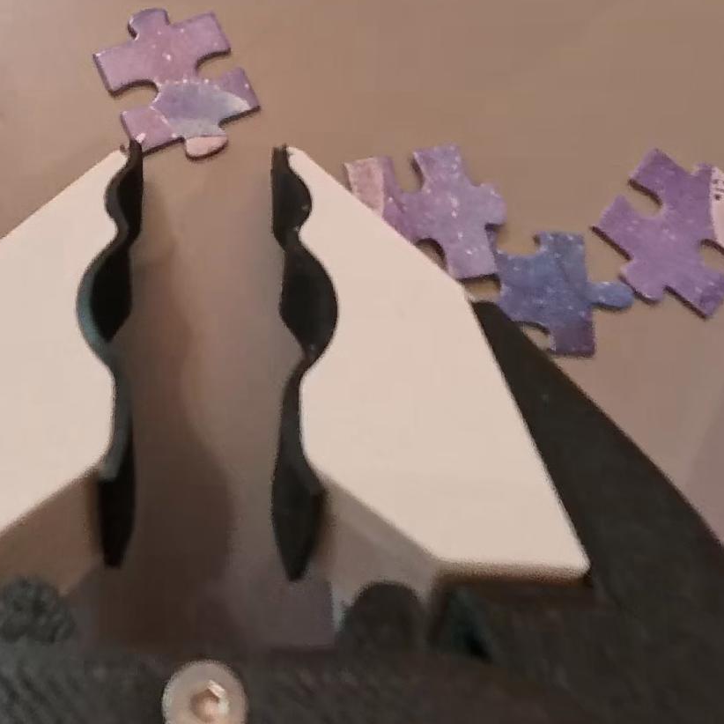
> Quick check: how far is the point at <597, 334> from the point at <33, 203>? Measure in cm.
12.7 cm
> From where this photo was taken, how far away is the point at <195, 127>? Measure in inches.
5.9 in
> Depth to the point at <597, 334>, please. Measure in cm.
17.3 cm
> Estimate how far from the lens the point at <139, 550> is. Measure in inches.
5.5 in
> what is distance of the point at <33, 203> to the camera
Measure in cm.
13.9 cm
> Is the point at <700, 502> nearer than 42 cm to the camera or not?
yes
